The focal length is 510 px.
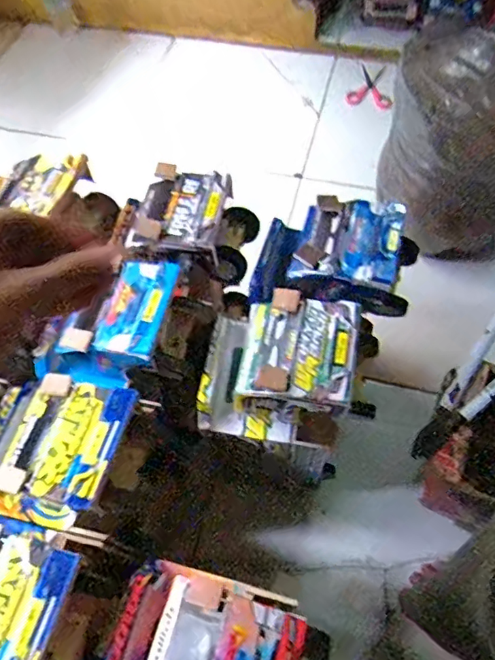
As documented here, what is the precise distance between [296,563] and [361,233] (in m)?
0.447

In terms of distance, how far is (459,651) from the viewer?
0.596 metres

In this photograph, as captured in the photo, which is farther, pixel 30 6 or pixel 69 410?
pixel 30 6

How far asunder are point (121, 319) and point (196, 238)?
112mm

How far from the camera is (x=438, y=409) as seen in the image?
57.6cm

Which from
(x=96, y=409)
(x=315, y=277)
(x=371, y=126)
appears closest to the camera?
(x=96, y=409)

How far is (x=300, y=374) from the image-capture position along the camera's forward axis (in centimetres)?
44.1

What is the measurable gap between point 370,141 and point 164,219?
68.4cm

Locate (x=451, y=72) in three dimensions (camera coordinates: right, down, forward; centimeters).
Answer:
(25.1, -31.7, 62.7)

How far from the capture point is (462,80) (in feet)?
2.048

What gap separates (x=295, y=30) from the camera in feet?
3.637

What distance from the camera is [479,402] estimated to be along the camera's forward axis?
1.881ft

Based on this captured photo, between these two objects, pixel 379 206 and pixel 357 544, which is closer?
pixel 357 544

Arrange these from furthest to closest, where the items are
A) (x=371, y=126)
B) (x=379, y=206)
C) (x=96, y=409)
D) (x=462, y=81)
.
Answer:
(x=371, y=126) → (x=379, y=206) → (x=462, y=81) → (x=96, y=409)

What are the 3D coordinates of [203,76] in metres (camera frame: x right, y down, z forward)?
(-0.097, -0.556, 1.121)

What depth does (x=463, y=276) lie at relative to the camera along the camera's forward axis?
0.872 metres

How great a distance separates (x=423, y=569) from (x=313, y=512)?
0.158 meters

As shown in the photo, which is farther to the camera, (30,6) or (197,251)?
(30,6)

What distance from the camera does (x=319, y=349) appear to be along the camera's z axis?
452mm

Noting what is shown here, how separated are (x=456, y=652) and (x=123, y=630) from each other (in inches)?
16.95

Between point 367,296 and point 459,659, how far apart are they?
0.455 meters

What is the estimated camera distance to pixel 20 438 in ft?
1.434

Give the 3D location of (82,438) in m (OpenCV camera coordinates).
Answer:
(-0.137, 0.091, 0.419)
